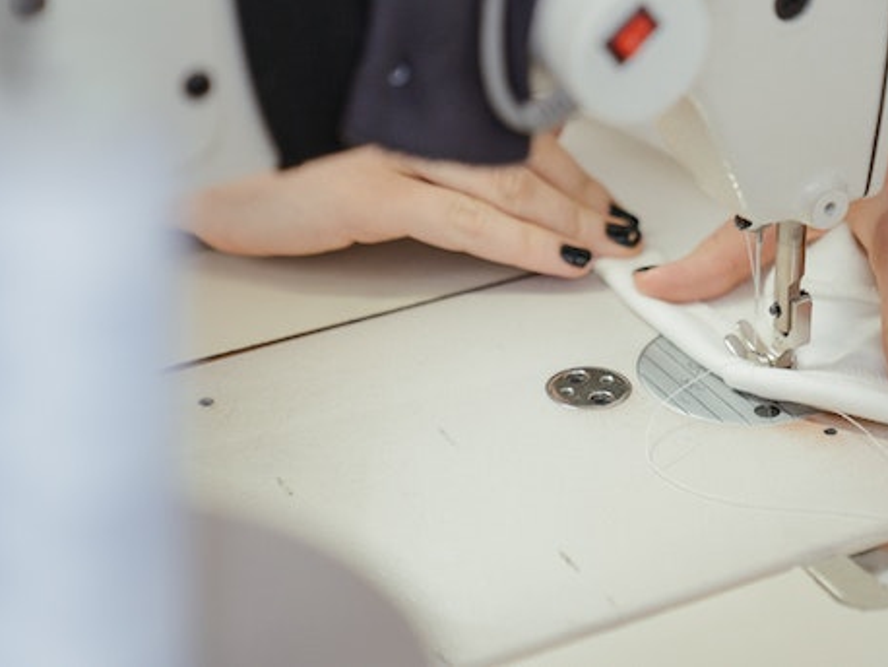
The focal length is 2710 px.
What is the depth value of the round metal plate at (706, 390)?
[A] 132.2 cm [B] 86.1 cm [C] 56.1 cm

[B] 86.1 cm

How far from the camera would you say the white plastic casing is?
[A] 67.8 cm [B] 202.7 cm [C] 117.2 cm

[A] 67.8 cm

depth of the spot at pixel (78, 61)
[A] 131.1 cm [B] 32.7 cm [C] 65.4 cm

[C] 65.4 cm

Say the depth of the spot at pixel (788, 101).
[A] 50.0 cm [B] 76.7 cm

[B] 76.7 cm

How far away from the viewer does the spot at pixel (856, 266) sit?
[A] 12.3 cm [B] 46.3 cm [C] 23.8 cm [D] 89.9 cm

[D] 89.9 cm

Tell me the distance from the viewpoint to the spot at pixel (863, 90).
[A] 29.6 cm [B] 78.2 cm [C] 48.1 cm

[B] 78.2 cm

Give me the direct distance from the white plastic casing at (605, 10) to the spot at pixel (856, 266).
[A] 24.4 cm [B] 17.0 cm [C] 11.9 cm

[A] 24.4 cm

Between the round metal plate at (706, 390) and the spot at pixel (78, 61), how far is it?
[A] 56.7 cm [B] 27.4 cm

[B] 27.4 cm

